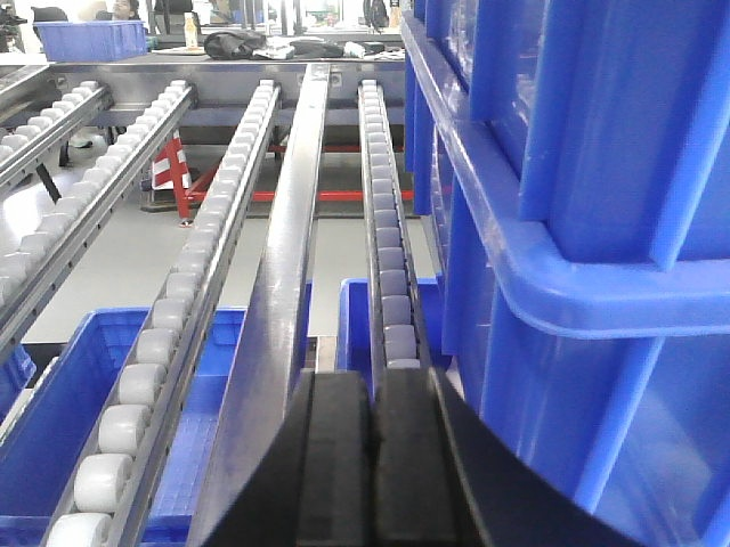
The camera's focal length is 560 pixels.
Q: Next: pixel x=66, y=252 or pixel x=538, y=153, which is closer to the camera?
A: Pixel x=538, y=153, it seems.
Q: Next: pixel x=163, y=329 or pixel x=115, y=202, which is closer to the camera?
A: Pixel x=163, y=329, it seems.
Q: Next: pixel x=537, y=433 or pixel x=554, y=105, which is closer to the camera?
A: Pixel x=554, y=105, it seems.
Q: From pixel x=537, y=433, how far is pixel x=66, y=252? Round it.
A: Roughly 49cm in a straight line.
Q: For this image, determine the depth of pixel x=675, y=361. Round it.
A: It's roughly 21cm from the lens.
